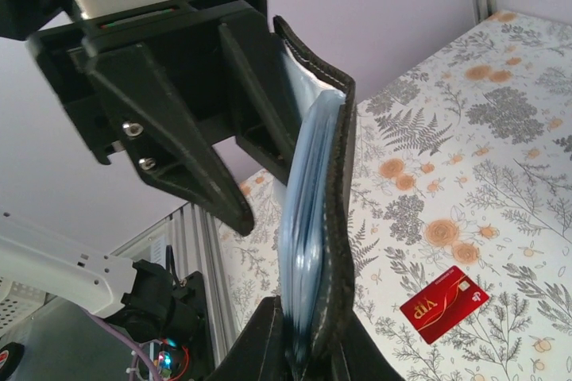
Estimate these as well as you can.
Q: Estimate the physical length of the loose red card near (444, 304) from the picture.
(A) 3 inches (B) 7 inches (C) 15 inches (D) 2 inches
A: (A)
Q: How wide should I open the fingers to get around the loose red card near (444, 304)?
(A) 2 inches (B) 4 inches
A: (A)
